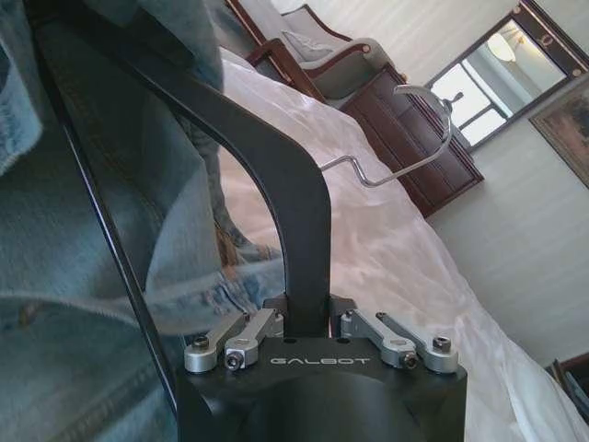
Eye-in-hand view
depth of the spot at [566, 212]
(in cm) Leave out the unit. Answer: 286.0
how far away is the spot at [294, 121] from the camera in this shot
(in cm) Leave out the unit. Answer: 88.8
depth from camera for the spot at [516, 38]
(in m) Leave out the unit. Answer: 2.827
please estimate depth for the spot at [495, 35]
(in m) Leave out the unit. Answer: 2.893
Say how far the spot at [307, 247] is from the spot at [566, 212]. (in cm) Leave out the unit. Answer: 346.9
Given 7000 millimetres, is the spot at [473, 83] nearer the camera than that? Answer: Yes.
